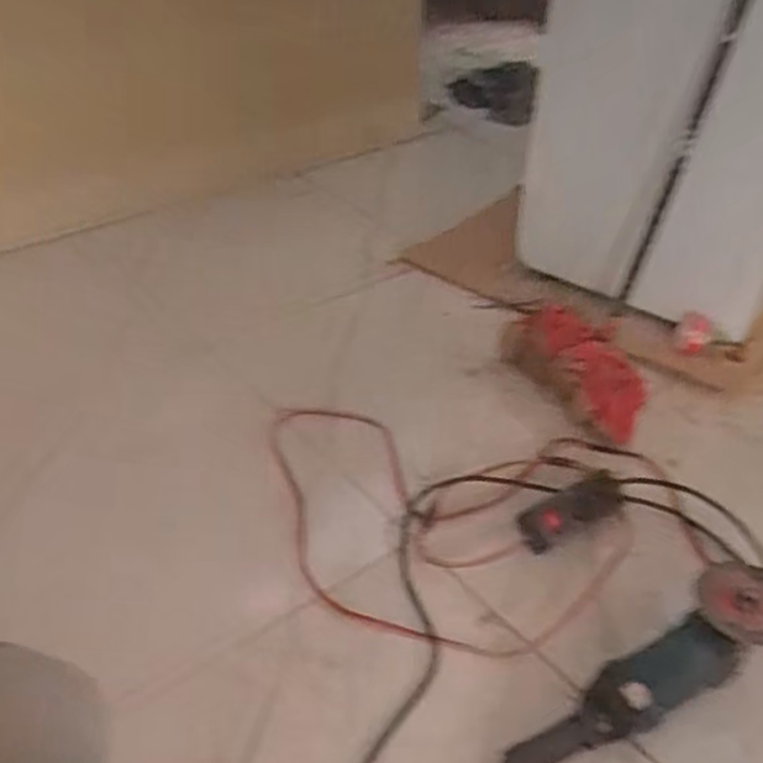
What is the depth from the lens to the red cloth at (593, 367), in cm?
116.3
